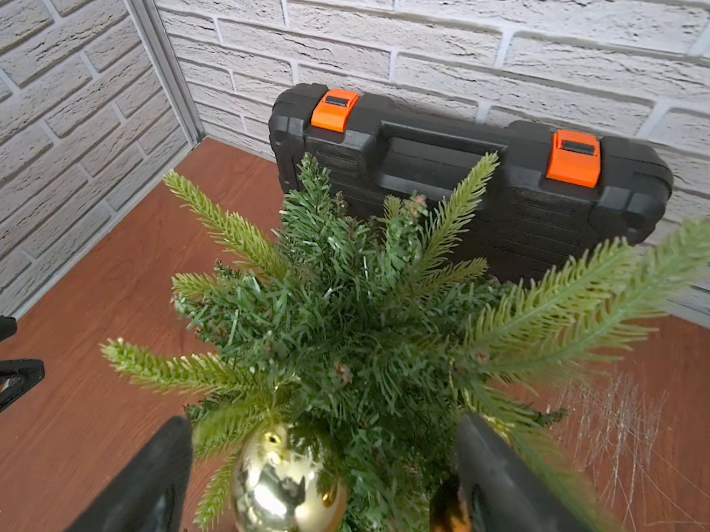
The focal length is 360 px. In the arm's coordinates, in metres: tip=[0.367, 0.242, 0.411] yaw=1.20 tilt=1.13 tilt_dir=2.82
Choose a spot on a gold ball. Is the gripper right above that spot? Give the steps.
Gold ball: at (286, 519)
Where the gripper would land: (346, 481)
Offset right in the picture ≈ -0.027 m
Offset up in the picture ≈ -0.014 m
Picture right, in the arm's axes = (cos(yaw), sin(yaw)) = (cos(1.20), sin(1.20)) = (0.362, 0.932)
Picture up, in the arm's axes = (-sin(yaw), cos(yaw)) = (-0.932, 0.362)
Move = offset right × picture right + offset up × picture up = -0.027 × (0.362, 0.932) + (-0.014) × (-0.932, 0.362) = (0.003, -0.030) m
New position = tip + move = (0.367, 0.242) + (0.003, -0.030) = (0.370, 0.212) m
Distance to move = √(0.003² + (-0.030)²) = 0.030 m
Lined up (within 0.02 m)? 0.030 ≥ 0.02, so no
